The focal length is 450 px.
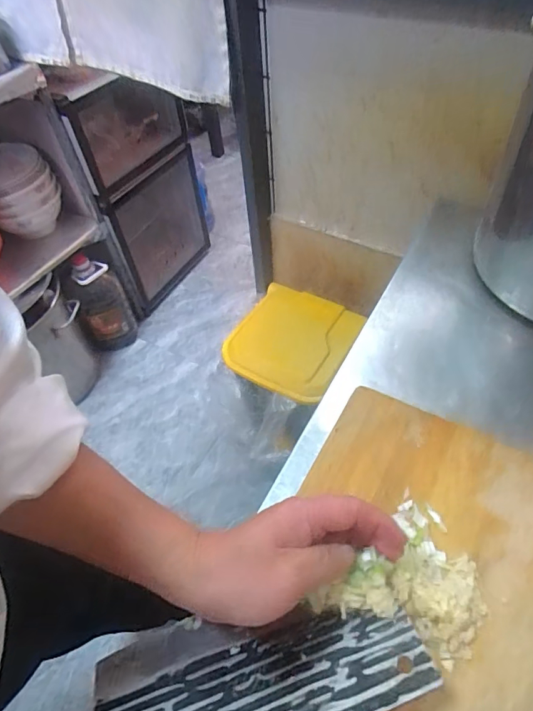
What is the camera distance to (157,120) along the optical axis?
4.456 ft

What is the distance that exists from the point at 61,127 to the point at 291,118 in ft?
1.983

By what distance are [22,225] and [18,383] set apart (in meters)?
1.006

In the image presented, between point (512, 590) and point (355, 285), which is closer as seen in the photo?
point (512, 590)

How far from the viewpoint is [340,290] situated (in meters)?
1.029

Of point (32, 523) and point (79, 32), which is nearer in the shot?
point (32, 523)

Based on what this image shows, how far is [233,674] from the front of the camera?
27.6cm

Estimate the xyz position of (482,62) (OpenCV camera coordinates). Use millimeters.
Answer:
(304, -415, 598)

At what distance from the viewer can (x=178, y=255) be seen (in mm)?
1685

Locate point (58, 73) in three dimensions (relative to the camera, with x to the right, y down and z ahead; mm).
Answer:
(-497, -679, 1081)

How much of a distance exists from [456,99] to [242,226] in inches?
45.88

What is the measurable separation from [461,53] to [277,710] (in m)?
0.769

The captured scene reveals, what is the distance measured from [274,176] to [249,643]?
33.95 inches

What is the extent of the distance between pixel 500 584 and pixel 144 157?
1.469 m

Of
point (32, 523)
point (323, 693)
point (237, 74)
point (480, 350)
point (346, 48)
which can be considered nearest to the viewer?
point (323, 693)

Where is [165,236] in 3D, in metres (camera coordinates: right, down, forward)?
(-0.375, -0.451, 1.681)

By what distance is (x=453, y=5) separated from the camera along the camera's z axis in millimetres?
550

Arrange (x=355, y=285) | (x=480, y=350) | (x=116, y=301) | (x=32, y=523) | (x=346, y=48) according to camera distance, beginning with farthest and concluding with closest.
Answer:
(x=116, y=301) → (x=355, y=285) → (x=346, y=48) → (x=480, y=350) → (x=32, y=523)

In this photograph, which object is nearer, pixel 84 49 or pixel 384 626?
pixel 384 626

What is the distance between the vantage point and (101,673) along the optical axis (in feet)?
0.956

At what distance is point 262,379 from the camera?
36.54 inches

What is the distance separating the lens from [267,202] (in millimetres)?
968

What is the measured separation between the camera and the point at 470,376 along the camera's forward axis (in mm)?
465
